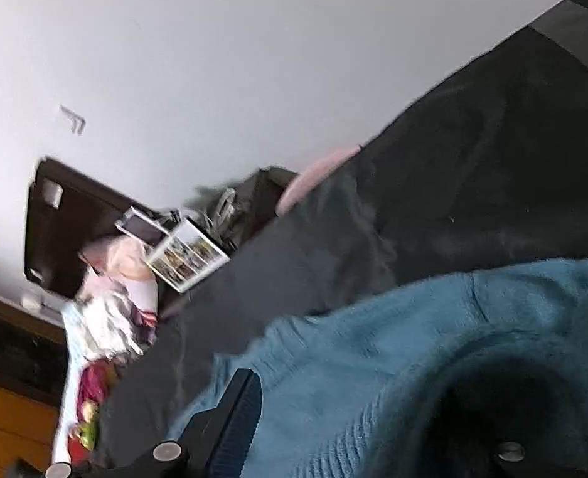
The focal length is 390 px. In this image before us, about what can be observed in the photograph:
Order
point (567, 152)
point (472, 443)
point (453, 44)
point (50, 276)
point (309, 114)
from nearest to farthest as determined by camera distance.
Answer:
point (472, 443) < point (567, 152) < point (453, 44) < point (309, 114) < point (50, 276)

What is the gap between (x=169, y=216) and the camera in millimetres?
1090

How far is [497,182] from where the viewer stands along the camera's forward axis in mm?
216

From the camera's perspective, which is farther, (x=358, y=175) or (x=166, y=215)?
(x=166, y=215)

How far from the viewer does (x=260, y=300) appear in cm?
37.5

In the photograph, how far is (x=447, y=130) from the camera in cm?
27.1

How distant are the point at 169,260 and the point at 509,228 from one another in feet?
2.98

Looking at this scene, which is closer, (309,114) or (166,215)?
(309,114)

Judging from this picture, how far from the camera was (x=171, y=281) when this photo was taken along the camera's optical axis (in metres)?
1.05

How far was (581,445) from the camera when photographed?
7.8cm

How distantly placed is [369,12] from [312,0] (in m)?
0.10

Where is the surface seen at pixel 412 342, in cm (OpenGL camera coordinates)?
(6.5, -5.6, -19.9)

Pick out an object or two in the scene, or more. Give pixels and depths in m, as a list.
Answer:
- bedspread [586, 148]: 0.172 m

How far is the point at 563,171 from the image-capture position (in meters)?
0.18

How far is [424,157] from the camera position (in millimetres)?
279

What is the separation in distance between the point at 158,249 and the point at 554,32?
95.4cm

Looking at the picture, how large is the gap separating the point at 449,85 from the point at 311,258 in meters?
0.19

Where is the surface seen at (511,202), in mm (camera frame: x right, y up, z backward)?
(128, 24, -203)
